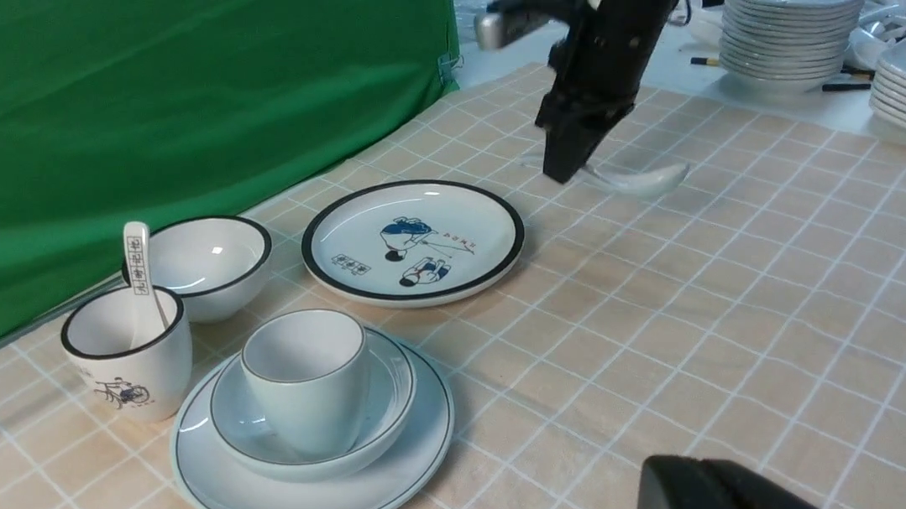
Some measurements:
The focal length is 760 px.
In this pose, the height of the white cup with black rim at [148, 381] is 7.6 cm.
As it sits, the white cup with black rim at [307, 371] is 9.2 cm tall.
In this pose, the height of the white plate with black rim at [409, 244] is 2.2 cm.
